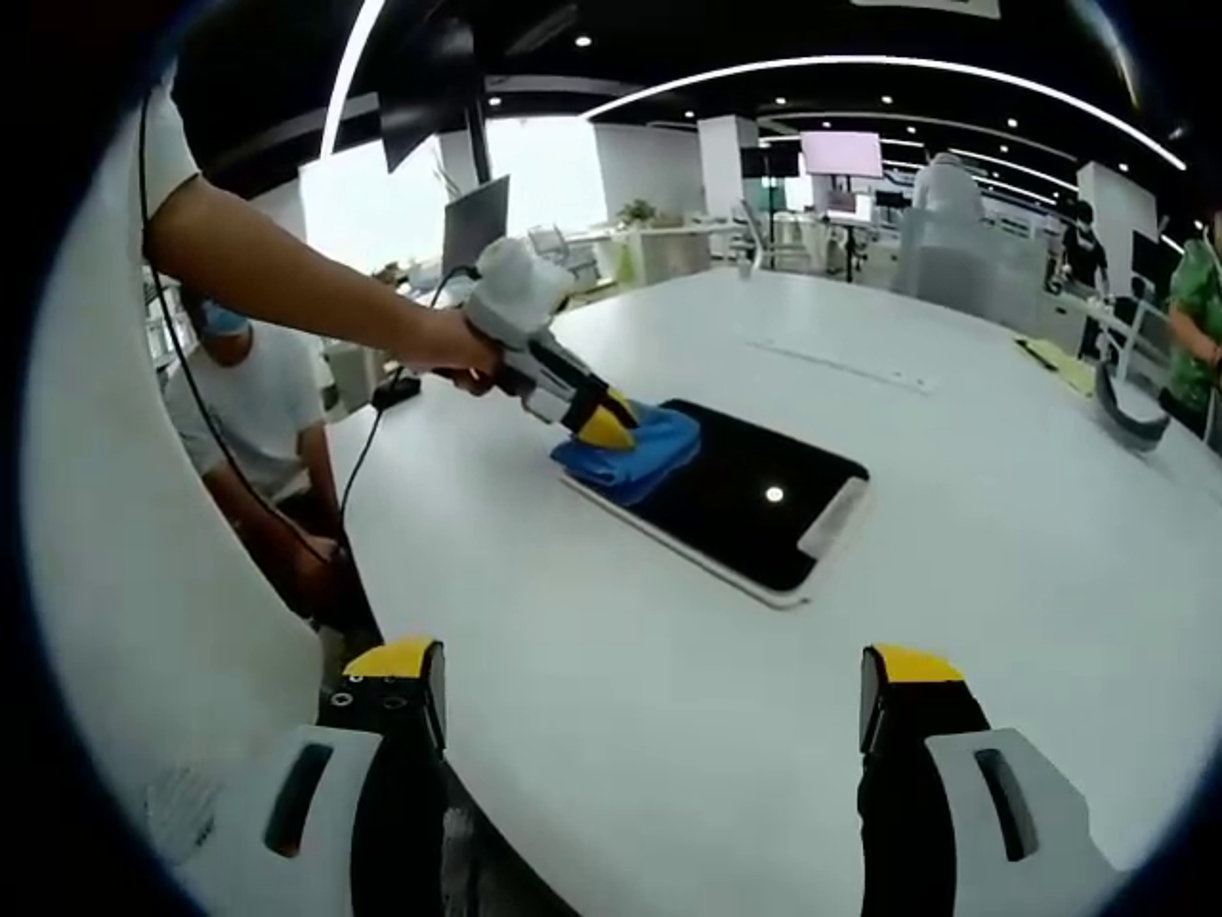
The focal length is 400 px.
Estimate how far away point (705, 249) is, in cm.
465.9
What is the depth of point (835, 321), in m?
0.640
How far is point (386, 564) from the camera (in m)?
0.285
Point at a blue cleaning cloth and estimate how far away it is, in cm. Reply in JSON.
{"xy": [625, 476], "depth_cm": 32.2}
